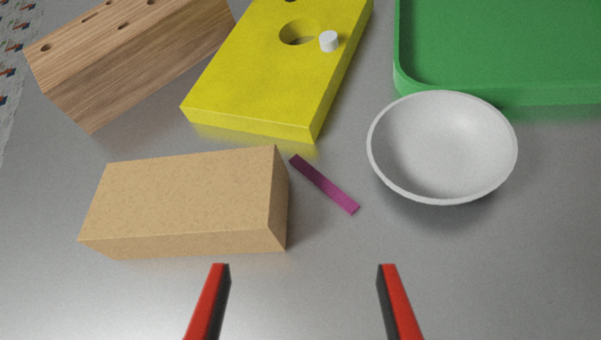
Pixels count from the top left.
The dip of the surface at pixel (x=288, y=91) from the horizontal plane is 0 degrees.
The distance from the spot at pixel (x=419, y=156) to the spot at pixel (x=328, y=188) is 7.4cm.
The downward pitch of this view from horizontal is 54 degrees.
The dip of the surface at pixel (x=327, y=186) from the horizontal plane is 1 degree.
